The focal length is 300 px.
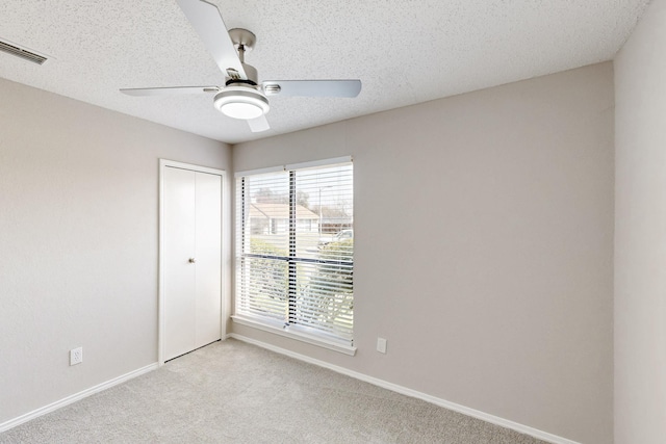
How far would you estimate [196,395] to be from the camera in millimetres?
2471

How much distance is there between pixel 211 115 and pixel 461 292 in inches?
104

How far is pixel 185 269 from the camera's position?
3.26 metres

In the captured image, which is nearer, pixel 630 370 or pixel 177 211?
pixel 630 370

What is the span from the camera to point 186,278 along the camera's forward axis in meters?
3.27

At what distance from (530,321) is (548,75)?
5.42ft

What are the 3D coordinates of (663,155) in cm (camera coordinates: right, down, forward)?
(138, -28, 125)

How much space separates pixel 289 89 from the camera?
151cm

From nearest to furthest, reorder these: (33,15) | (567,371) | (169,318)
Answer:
(33,15)
(567,371)
(169,318)

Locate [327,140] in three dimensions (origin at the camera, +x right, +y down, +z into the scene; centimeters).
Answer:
(-6, -82, 301)

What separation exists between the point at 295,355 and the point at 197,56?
280 centimetres

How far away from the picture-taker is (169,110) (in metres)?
2.64

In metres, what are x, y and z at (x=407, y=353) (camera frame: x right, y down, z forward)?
(0.63, 1.10, 2.52)

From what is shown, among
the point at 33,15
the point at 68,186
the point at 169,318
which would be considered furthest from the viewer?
the point at 169,318

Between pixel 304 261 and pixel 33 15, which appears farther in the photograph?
pixel 304 261

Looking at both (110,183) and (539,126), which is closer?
(539,126)

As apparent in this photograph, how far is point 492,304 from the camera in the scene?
2.17m

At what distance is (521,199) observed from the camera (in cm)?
207

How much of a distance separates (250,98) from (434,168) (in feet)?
5.18

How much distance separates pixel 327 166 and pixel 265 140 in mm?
958

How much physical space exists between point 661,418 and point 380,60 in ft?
7.21

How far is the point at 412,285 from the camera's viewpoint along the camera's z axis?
8.20 ft

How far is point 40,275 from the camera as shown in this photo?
2240 millimetres
